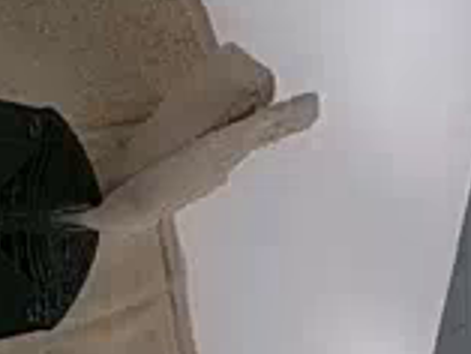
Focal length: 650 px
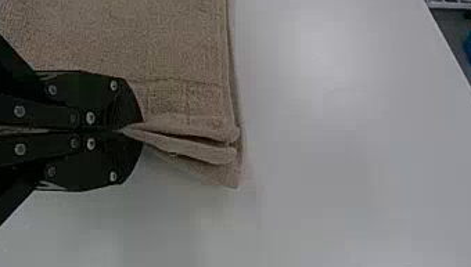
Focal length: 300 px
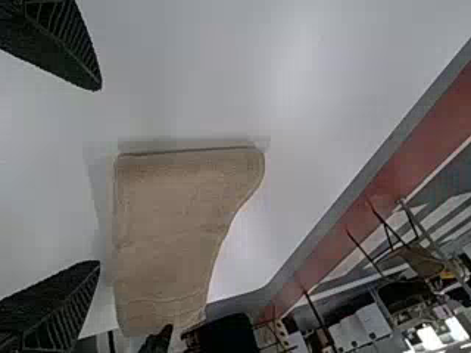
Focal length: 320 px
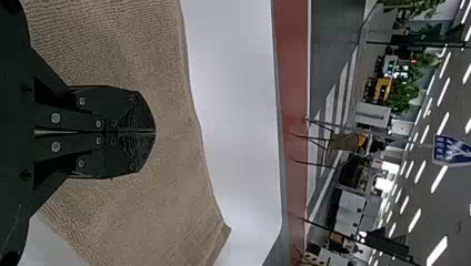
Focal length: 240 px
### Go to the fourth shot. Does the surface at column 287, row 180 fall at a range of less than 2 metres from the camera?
No

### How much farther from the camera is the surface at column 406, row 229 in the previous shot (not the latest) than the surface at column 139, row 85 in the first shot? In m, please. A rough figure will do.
3.97 metres

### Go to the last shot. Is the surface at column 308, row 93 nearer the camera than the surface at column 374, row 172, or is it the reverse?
The surface at column 308, row 93

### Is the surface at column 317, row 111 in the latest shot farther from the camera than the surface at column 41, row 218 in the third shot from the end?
Yes

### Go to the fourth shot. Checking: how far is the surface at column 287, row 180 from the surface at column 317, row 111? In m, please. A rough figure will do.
1.37 metres

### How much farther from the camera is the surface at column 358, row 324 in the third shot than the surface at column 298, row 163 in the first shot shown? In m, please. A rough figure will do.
7.51 metres

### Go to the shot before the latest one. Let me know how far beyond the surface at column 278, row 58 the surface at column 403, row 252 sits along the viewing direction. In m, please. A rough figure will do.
2.98 metres

